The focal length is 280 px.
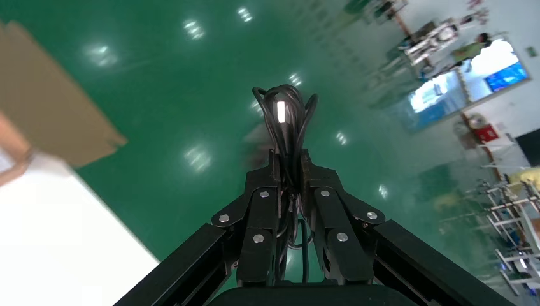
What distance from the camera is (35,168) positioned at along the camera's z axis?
1.383 feet

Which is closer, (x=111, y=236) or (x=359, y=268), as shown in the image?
(x=359, y=268)

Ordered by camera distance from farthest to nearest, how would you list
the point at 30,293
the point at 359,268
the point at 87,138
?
1. the point at 87,138
2. the point at 30,293
3. the point at 359,268

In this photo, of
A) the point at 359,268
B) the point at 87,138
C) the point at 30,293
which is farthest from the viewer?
the point at 87,138

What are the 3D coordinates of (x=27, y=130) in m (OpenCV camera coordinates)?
(-0.388, -0.041, 0.438)

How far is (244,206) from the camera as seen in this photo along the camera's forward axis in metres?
0.109

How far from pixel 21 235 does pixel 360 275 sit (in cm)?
48.6

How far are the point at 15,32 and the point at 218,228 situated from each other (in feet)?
2.198

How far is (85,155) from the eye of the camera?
0.487 meters

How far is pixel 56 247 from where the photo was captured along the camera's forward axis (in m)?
0.401

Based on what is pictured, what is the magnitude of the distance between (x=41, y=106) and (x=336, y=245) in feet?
1.899

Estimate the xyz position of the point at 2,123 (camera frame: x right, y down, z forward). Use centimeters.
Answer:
(-37.2, -4.5, 38.0)

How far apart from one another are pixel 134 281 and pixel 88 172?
0.233m

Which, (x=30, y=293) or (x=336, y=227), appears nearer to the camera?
(x=336, y=227)

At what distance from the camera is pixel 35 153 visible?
424 millimetres

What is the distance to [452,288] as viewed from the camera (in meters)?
0.071

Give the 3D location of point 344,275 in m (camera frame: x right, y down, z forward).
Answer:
(0.020, 0.033, 0.076)

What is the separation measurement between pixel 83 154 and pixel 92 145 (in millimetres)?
29

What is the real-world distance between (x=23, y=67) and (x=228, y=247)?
0.599 metres

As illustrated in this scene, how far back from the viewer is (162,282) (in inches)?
2.98

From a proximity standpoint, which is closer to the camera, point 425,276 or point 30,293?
point 425,276

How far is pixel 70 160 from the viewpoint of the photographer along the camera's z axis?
1.514 ft

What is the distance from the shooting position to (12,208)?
1.264 ft
